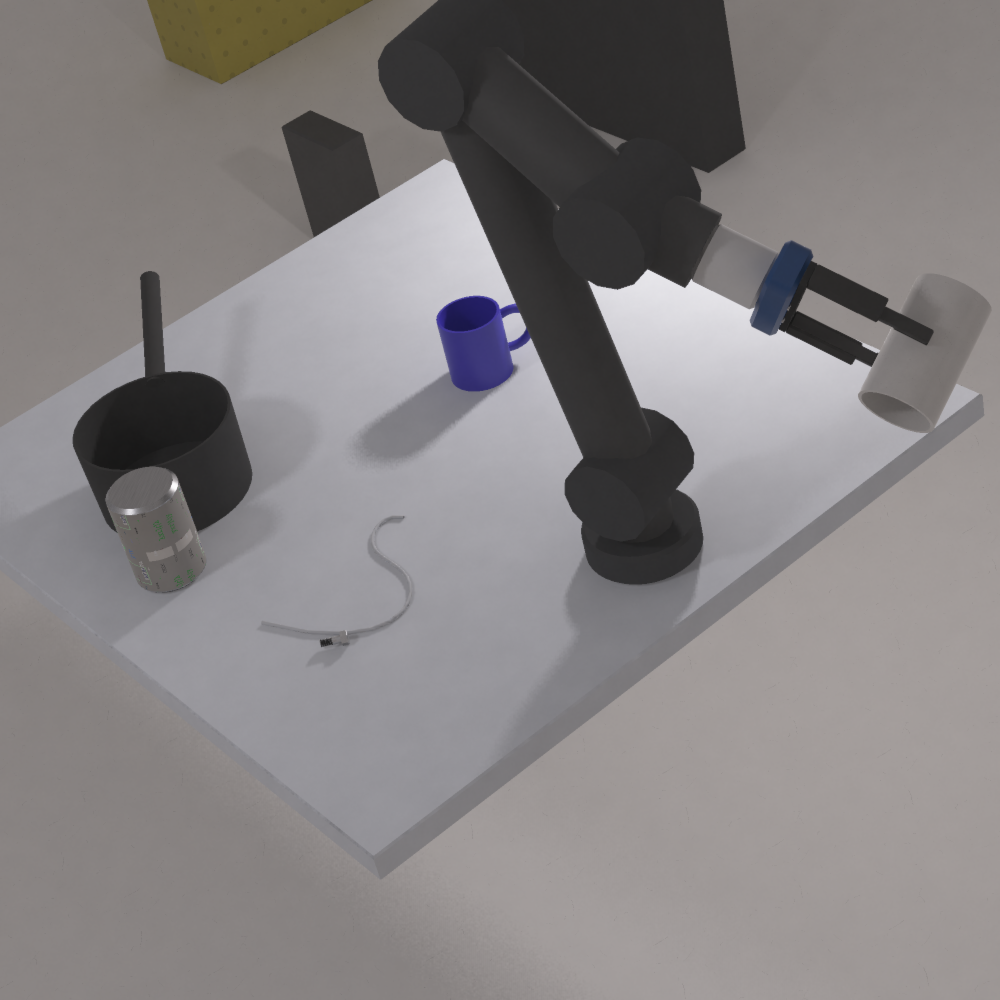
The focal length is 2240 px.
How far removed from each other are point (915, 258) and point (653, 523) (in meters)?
1.981

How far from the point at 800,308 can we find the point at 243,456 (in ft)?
5.767

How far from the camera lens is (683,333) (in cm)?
242.7

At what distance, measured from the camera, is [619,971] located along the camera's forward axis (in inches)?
111.91

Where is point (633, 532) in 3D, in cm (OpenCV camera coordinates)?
(12.4, 3.0, 207.9)

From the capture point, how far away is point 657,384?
236.4cm

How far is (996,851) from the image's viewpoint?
2872 mm

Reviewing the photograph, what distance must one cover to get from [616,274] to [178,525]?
60.8cm

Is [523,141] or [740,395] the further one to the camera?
[740,395]

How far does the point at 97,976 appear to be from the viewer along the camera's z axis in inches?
118.59

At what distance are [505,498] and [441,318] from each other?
0.831ft

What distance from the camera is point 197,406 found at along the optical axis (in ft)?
7.912

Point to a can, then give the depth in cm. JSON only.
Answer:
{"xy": [156, 529], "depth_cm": 220.2}

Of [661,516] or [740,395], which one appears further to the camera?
[740,395]

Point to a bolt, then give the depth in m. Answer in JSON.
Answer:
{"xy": [336, 639], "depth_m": 2.132}

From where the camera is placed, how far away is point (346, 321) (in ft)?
8.462

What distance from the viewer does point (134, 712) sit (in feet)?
11.206

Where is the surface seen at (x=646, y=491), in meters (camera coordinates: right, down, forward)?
(0.134, -0.008, 2.055)
